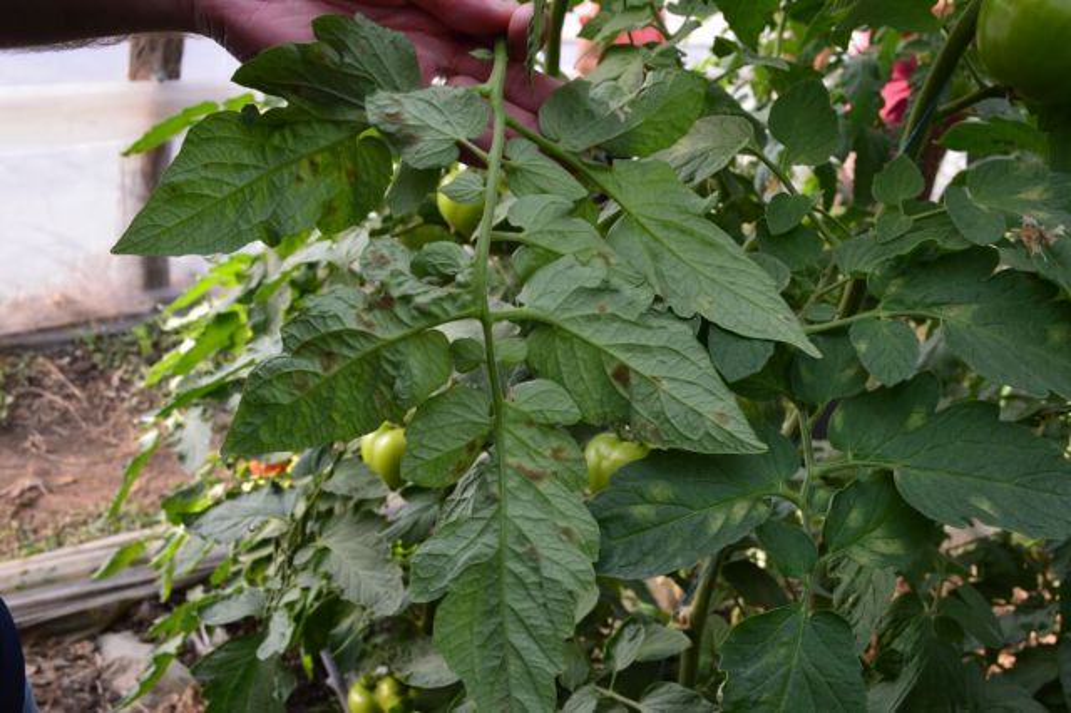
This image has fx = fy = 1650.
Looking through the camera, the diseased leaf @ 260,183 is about 73.0cm away.
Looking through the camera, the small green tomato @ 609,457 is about 96.4cm away.
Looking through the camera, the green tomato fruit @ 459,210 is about 109.9cm away.
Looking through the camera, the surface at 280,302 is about 117.2cm away.
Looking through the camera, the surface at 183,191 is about 71.3cm away.
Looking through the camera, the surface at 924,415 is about 76.8cm away.
